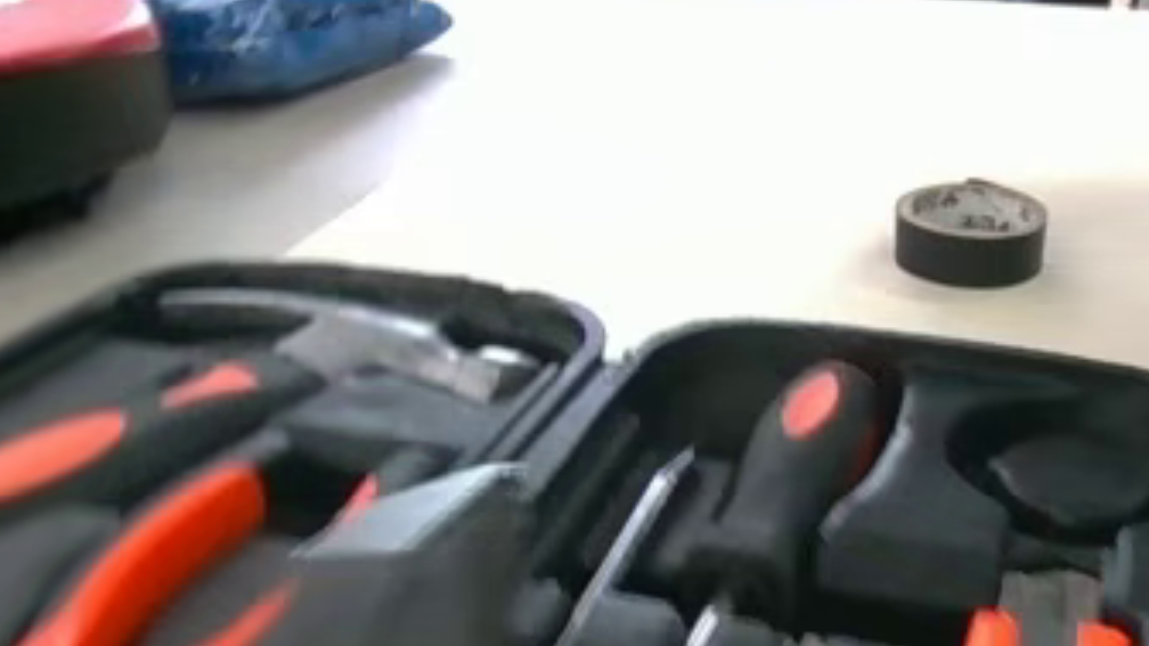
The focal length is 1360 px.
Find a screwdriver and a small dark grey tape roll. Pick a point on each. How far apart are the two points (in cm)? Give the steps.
Screwdriver: pixel (812, 449), depth ≈ 28.2 cm
Small dark grey tape roll: pixel (969, 234), depth ≈ 42.2 cm
Difference in the image plane ≈ 8.6 cm
Depth difference = 42.2 − 28.2 = 14.0 cm
Distance = √(difference in the image plane² + depth difference²) = √(8.6² + 14.0²) = 16.4 cm
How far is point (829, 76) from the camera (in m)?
0.638
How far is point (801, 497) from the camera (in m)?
0.268
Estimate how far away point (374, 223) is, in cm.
47.0
